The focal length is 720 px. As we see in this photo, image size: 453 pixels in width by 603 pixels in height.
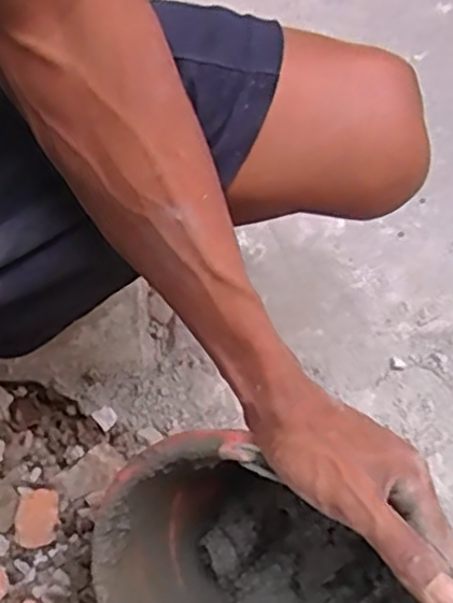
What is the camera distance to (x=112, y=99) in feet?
1.037

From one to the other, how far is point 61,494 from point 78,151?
1.315ft

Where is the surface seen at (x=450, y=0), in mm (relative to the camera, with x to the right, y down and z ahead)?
(244, -336, 825)

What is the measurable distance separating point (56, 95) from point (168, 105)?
53mm

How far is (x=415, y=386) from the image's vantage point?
69.8 cm

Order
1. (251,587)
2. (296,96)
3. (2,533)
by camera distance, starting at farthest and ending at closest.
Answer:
(2,533) → (251,587) → (296,96)

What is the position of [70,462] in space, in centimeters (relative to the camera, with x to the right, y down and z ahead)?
(-14.4, 14.7, 64.8)

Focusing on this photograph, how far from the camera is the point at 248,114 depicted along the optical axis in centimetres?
38.1

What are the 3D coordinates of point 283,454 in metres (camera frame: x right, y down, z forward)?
(0.029, 0.083, 0.404)

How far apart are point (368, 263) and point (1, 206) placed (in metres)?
0.421

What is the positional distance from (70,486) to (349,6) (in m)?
0.565

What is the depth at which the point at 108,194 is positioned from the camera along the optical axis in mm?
344

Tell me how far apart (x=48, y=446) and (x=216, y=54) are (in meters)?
0.415

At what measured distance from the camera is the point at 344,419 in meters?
0.409

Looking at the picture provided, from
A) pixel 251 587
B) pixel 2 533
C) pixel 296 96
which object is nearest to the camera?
pixel 296 96

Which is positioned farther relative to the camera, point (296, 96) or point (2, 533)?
point (2, 533)

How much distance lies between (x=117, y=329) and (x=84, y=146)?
348mm

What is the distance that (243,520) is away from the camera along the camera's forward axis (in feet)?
1.794

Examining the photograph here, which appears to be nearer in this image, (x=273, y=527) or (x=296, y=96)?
(x=296, y=96)

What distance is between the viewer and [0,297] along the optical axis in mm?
405

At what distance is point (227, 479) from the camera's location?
57.7 centimetres

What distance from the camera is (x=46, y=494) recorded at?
0.635 m
